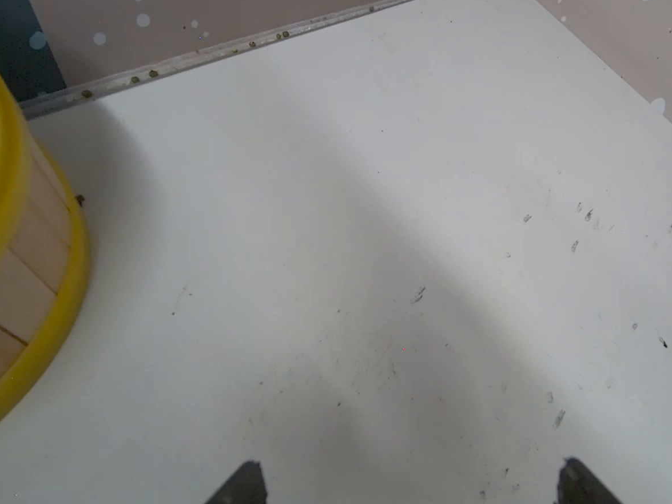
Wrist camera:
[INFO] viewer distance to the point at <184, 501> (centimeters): 15.4
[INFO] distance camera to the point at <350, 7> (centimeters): 39.5
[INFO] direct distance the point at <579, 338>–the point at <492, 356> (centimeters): 6.5
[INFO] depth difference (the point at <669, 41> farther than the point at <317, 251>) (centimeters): 14.7
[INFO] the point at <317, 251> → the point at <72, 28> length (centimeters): 19.8
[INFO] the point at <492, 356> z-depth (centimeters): 19.9
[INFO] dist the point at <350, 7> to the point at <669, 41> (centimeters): 34.4
